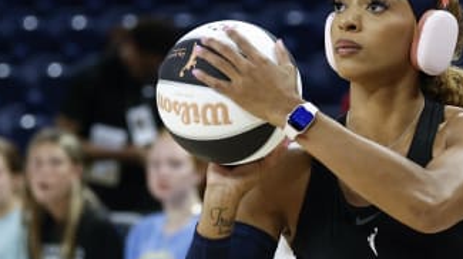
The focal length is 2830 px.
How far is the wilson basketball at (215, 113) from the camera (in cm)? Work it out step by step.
Edge pixels: (226, 19), (225, 166)
Actual size ≈ 26.5 cm
Size in pixels = sqrt((226 - 225)^2 + (166 - 19)^2) = 147 px
Depth = focal length * actual size / size in pixels = 2830 * 26.5 / 147 = 510.2 cm
